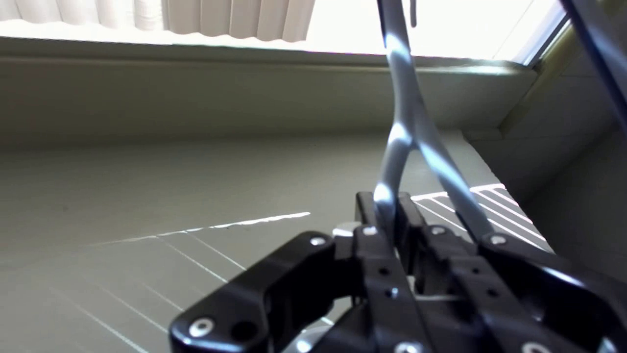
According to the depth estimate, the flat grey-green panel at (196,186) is 300 millimetres from the camera.
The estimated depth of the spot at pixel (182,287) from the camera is 246 millimetres.
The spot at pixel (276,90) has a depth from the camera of 323 millimetres.
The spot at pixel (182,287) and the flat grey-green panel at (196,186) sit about 87 millimetres from each other.
